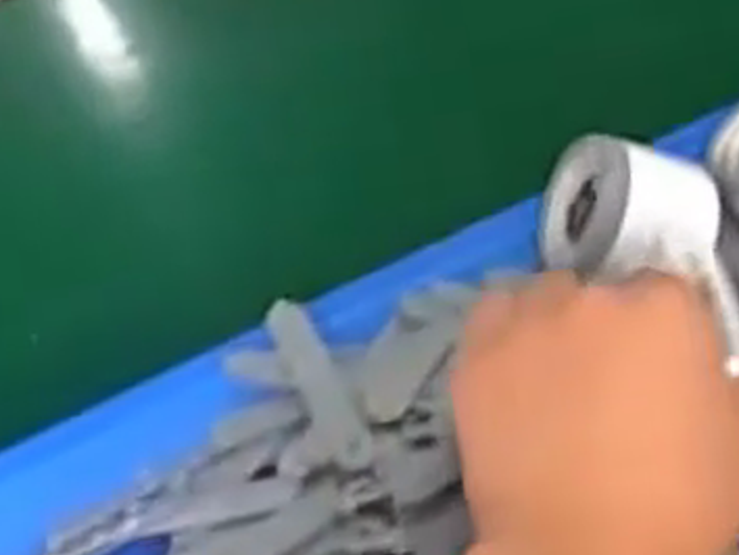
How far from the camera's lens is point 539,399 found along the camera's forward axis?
1.492ft

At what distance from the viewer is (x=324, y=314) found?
66.0cm

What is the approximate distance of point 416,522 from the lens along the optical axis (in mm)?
570

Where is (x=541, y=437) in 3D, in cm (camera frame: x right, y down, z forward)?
(4.7, 4.3, 44.8)

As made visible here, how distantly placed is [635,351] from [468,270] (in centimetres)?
21.4

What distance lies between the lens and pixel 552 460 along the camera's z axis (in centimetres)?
44.2

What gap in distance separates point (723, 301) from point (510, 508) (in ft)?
0.510

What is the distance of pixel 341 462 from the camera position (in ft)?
1.942

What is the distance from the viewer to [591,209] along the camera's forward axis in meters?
0.635

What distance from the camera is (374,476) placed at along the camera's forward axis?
1.919ft

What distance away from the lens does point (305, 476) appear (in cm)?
59.6

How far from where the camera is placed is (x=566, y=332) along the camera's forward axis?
1.550 ft

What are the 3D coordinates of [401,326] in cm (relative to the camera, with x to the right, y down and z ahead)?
(1.3, 1.9, 64.4)

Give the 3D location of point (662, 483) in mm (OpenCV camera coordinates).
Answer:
(80, 56, 447)
